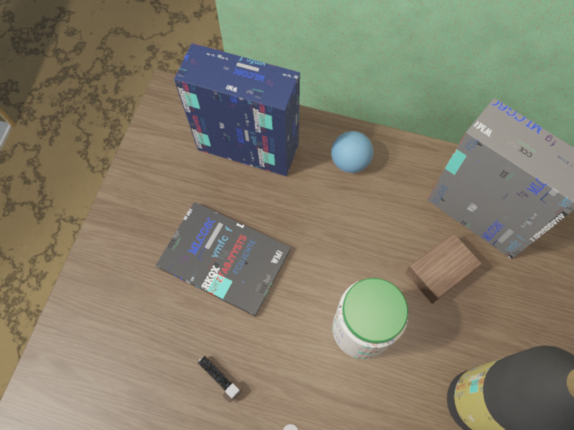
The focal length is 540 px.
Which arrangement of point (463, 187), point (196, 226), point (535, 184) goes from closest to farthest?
1. point (535, 184)
2. point (463, 187)
3. point (196, 226)

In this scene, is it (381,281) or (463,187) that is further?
(463,187)

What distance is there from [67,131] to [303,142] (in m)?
1.101

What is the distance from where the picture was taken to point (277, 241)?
83.4cm

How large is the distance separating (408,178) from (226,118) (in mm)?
316

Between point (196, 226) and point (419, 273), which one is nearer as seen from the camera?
point (419, 273)

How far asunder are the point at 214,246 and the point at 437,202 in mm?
356

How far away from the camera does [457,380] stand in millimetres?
739

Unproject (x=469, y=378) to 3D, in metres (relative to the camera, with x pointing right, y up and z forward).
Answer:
(0.229, -0.206, 0.680)

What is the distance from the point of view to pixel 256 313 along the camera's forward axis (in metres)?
0.805

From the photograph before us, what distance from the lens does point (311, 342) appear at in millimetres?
789

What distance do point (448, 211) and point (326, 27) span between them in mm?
548

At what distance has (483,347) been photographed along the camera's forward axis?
2.574 feet

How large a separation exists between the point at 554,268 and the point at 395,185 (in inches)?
10.64

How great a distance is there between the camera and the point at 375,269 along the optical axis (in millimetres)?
829

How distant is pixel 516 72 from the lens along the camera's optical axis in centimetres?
113.8

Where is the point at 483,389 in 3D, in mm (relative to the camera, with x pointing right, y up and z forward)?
(222, -197, 612)

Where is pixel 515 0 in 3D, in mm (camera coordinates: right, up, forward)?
(411, 387, 975)

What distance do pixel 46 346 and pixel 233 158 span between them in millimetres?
401

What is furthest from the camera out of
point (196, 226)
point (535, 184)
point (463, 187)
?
point (196, 226)

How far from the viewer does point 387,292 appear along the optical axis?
674 mm

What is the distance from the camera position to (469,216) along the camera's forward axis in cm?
81.9
